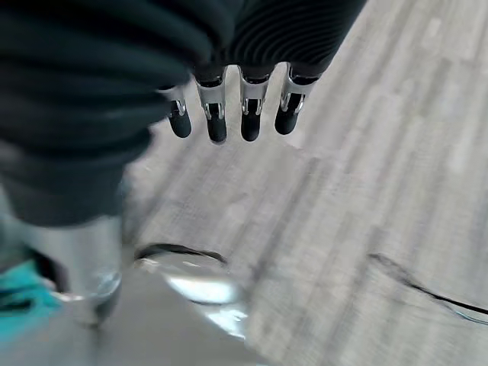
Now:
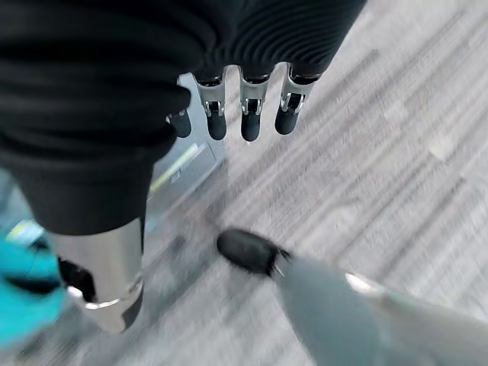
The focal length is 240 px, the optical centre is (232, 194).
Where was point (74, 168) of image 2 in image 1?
on the gripper
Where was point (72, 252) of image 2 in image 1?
on the gripper
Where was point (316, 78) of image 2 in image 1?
on the gripper
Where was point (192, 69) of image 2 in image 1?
on the gripper
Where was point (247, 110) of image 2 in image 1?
on the gripper
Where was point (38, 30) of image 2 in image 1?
on the gripper
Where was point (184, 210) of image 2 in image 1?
hidden
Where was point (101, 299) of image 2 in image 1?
on the gripper
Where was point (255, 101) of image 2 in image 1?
on the gripper
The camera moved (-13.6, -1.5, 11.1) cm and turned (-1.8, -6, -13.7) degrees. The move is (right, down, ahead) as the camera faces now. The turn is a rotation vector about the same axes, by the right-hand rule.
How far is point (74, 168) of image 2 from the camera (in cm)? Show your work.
Same point in image 1: it moves with the camera, so can't triangulate
Estimated depth ≈ 5.0 cm
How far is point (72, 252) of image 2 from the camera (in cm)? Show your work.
Same point in image 1: it moves with the camera, so can't triangulate
Estimated depth ≈ 6.6 cm
